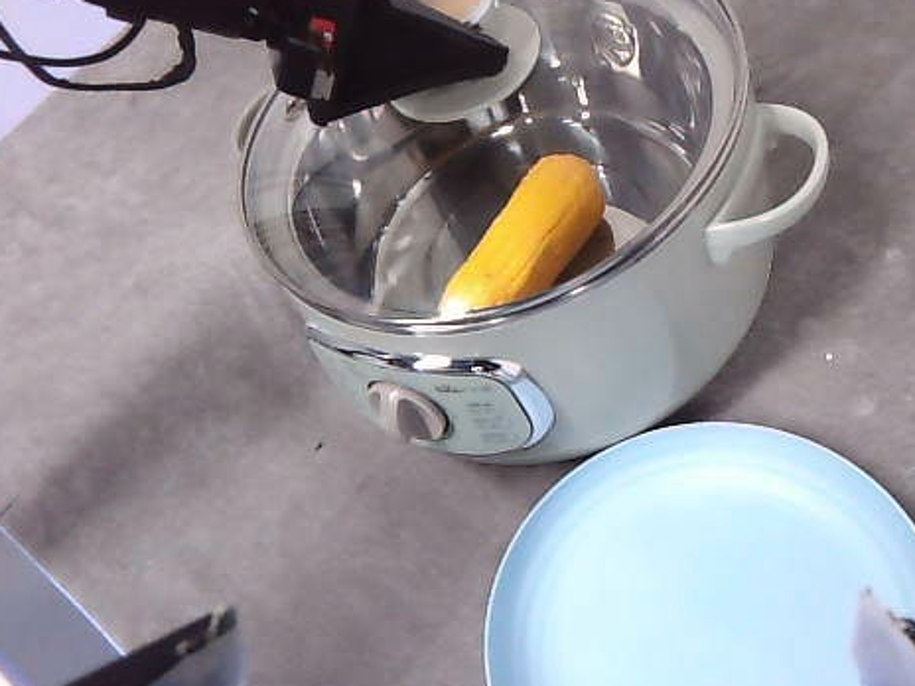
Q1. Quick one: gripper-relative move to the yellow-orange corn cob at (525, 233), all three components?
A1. 0.015m to the left, then 0.018m up, then 0.334m forward

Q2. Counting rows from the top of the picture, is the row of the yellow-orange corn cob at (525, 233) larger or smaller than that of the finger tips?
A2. smaller

